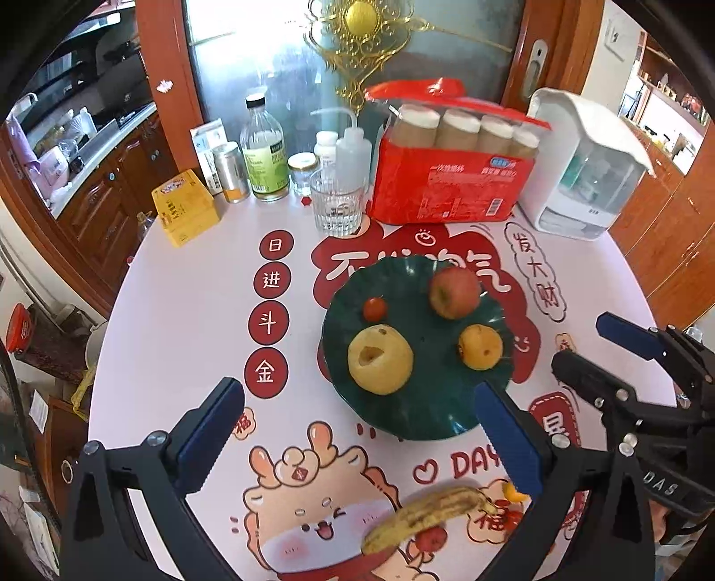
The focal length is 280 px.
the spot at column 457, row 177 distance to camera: 0.355 m.
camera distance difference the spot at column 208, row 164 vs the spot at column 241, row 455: 0.167 m.
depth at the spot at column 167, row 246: 0.407 m.
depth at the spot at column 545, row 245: 0.448 m.
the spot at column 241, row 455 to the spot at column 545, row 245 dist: 0.616 m.
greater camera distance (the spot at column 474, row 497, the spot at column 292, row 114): The spot at column 292, row 114.
